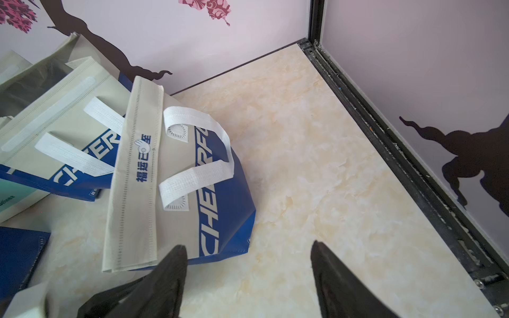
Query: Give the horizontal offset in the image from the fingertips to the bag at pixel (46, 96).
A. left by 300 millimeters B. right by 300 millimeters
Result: A.
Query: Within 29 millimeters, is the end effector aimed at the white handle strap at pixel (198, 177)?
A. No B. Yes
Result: A.
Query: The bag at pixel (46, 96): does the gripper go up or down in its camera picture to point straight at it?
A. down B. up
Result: B.
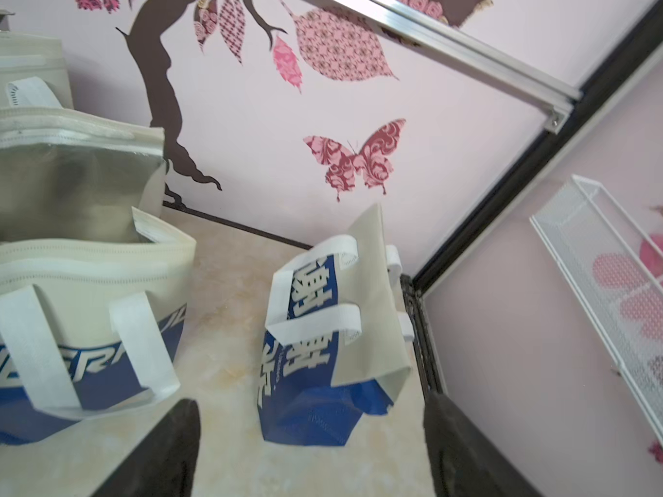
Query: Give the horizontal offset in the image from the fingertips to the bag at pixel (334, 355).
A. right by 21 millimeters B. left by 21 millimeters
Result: A.
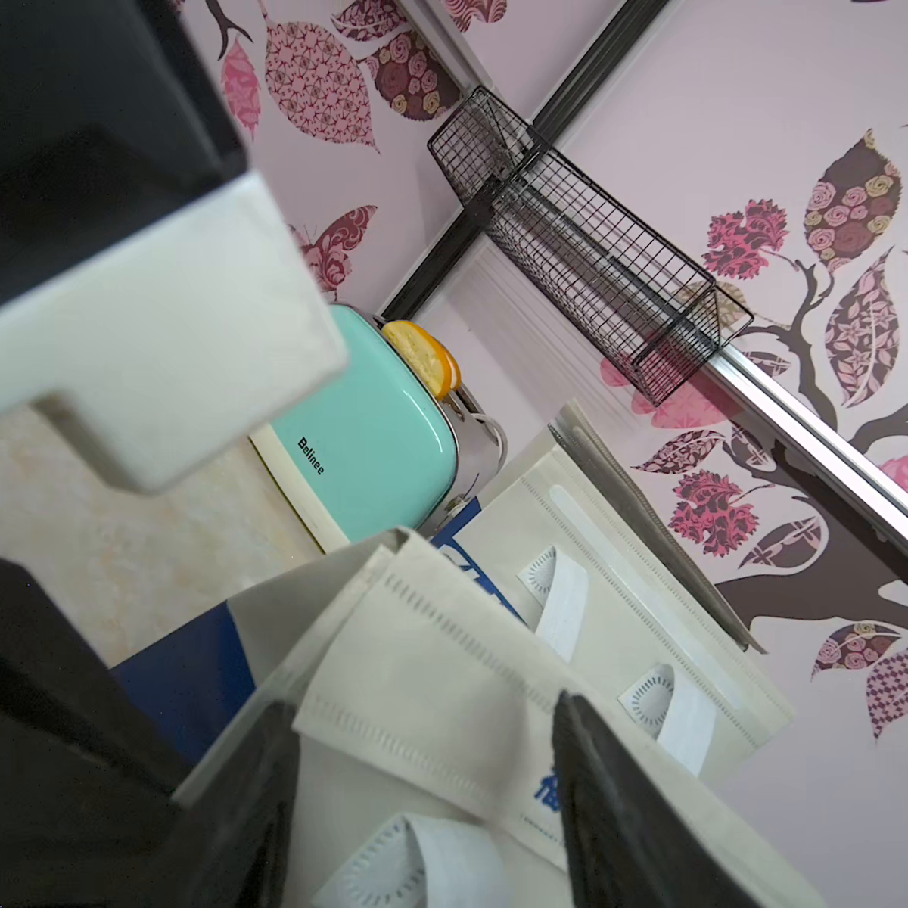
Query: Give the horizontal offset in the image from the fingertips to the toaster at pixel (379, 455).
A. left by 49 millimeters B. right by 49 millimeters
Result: A.
